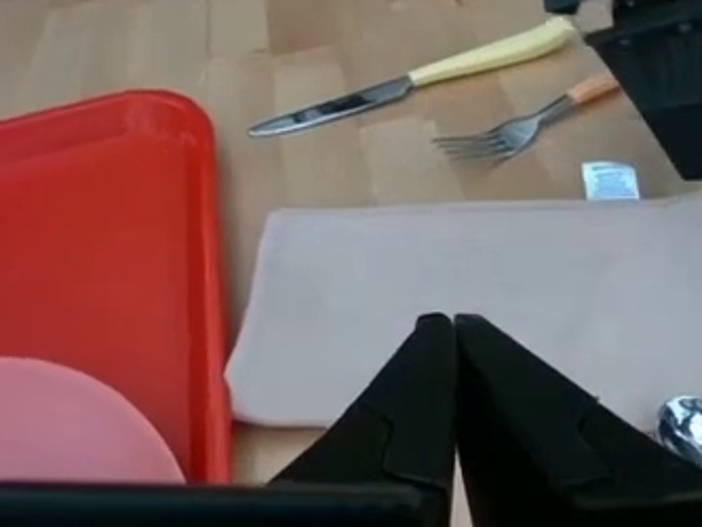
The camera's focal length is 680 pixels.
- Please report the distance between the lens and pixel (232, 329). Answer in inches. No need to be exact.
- 13in
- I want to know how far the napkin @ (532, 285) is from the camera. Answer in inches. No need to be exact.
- 13in
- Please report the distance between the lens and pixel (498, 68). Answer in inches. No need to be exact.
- 17in
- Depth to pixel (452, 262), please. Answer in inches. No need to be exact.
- 13in
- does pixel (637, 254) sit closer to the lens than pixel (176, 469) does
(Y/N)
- N
